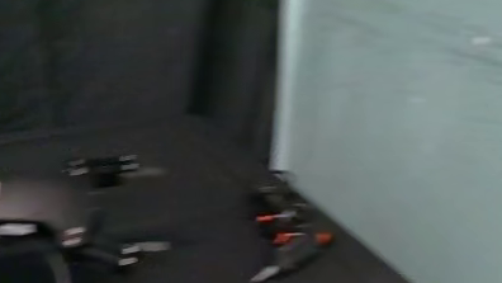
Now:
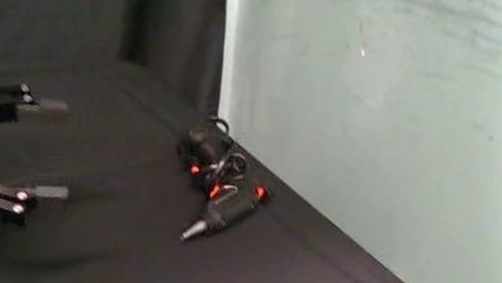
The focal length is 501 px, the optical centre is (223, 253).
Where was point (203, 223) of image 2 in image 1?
[276, 268]
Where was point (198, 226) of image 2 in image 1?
[271, 270]
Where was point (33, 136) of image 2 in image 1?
[119, 189]
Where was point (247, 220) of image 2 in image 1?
[312, 263]
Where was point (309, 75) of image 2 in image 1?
[362, 120]
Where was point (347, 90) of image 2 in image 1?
[400, 135]
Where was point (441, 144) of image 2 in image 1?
[493, 185]
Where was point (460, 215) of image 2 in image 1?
out of view
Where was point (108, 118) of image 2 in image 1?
[182, 170]
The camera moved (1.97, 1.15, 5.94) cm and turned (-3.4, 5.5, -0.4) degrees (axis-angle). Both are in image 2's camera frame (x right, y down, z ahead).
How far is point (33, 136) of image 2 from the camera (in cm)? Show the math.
In image 1: (119, 189)
Lens distortion: small
Without the rotation = (119, 189) rotated by (3.4, -5.5, 0.4) degrees = (67, 156)
Parallax in x = 67 − 33 = 34 px
Pixels from centre = 67 − 223 = -156 px
Depth = (focal length × move right − pixels from centre × move ahead) / parallax = (501 × 1.97 − (-156) × 5.94) / 34 = (986.97 − (-926.64)) / 34 = 1913.61 / 34 = 56.3 cm
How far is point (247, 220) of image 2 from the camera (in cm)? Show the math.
In image 1: (312, 263)
Lens distortion: small
Without the rotation = (312, 263) rotated by (3.4, -5.5, 0.4) degrees = (263, 234)
Parallax in x = 263 − 247 = 16 px
Pixels from centre = 263 − 223 = 40 px
Depth = (focal length × move right − pixels from centre × move ahead) / parallax = (501 × 1.97 − 40 × 5.94) / 16 = (986.97 − 237.6) / 16 = 749.37 / 16 = 46.8 cm
